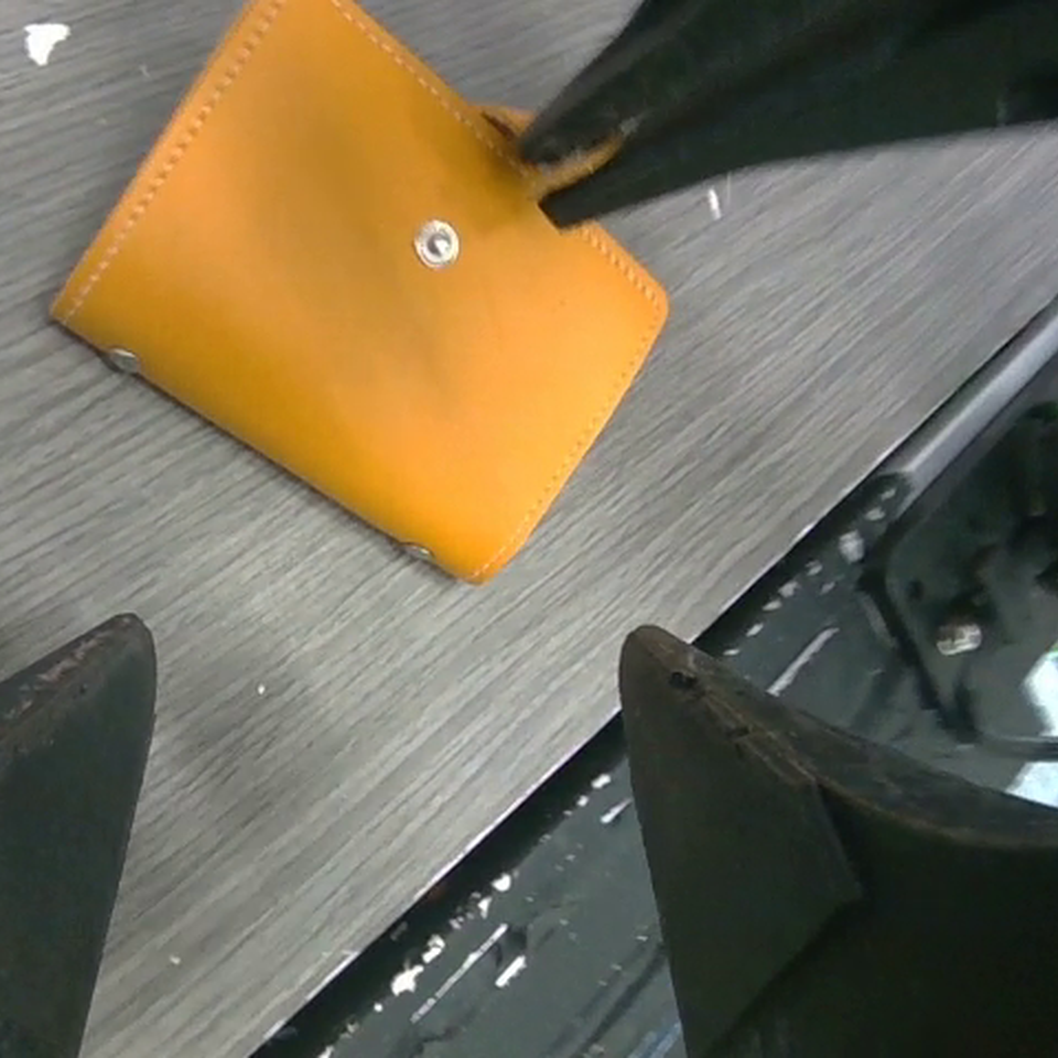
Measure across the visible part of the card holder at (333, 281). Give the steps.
Physical size ≈ 10.2 cm
Edge pixels: (162, 136), (604, 423)
Size in the image = sqrt((604 - 162)^2 + (423 - 136)^2) = 527 px
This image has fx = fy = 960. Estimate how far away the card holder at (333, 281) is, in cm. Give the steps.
Depth = focal length * physical size / size in the image = 960 * 10.2 / 527 = 18.6 cm
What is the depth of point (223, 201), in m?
0.169
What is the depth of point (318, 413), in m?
0.181
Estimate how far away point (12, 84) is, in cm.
18.3
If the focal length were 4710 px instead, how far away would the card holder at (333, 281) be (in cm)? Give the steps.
Depth = focal length * physical size / size in the image = 4710 * 10.2 / 527 = 91.2 cm
